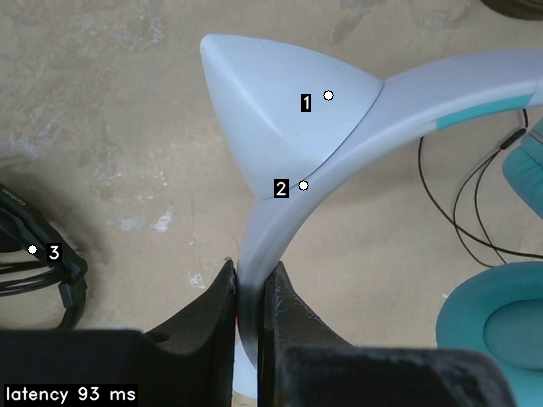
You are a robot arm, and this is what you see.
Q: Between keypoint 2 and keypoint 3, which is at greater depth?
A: Keypoint 3.
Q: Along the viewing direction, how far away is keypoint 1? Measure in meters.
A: ~0.095 metres.
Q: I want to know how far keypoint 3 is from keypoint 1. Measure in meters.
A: ~0.333 metres.
